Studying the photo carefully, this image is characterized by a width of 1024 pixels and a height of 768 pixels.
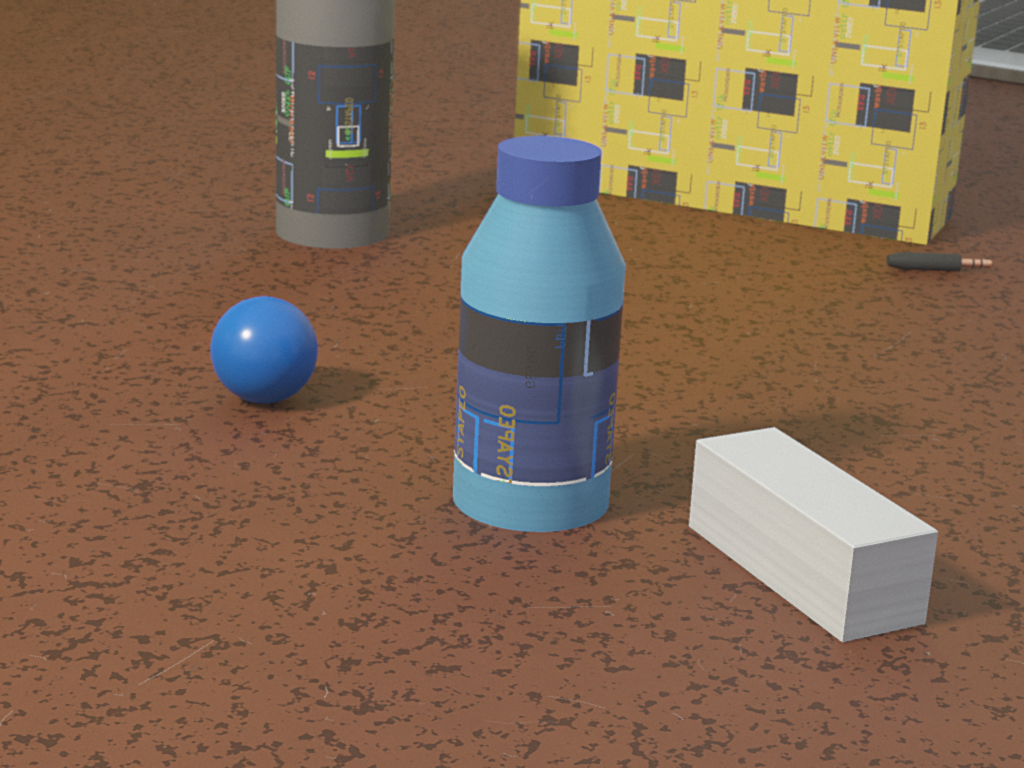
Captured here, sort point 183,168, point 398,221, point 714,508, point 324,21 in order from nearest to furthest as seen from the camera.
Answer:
point 714,508, point 324,21, point 398,221, point 183,168

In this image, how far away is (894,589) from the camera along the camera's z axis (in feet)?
1.719

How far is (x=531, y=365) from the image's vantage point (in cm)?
56.0

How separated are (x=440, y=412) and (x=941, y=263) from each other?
0.924 ft

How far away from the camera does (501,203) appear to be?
22.10 inches

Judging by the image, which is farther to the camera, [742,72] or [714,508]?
[742,72]

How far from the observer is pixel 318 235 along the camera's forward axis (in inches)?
32.82

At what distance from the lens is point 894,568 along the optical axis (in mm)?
521

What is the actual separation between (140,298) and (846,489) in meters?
0.328

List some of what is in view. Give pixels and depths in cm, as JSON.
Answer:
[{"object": "ball", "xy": [264, 350], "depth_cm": 64.3}, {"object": "block", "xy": [813, 533], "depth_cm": 52.8}]

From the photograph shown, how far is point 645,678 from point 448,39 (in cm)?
84.3

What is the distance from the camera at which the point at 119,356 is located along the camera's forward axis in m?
0.700

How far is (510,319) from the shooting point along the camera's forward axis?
1.826 feet

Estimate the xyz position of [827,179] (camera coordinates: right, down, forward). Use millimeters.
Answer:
(144, -94, 890)

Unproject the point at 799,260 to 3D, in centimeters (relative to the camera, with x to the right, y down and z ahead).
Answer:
(12.6, -5.4, 85.1)

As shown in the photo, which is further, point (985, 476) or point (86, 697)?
point (985, 476)

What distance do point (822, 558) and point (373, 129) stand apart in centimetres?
36.6

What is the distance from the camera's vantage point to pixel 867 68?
2.843ft
